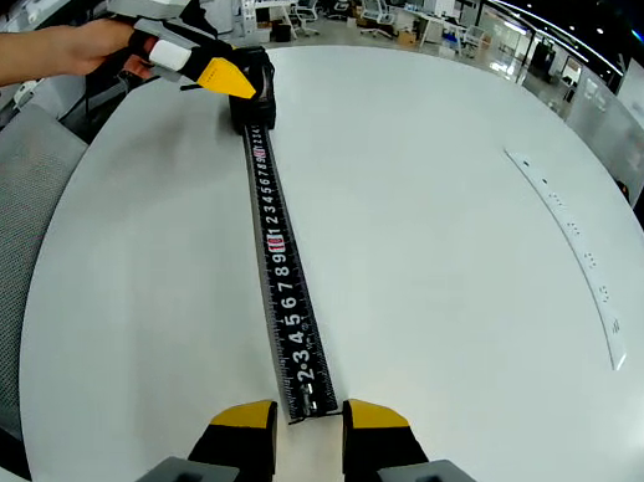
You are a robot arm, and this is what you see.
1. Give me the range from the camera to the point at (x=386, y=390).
About 11.7 cm.
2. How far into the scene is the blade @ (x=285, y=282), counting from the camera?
About 14.4 cm.
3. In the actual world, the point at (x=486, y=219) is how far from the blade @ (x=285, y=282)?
About 16.3 cm.
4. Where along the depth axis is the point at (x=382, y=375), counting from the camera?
About 12.1 cm.
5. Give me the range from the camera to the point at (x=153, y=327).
About 13.0 cm.
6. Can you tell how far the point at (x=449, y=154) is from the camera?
About 23.4 cm.
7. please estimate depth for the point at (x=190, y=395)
About 11.1 cm.
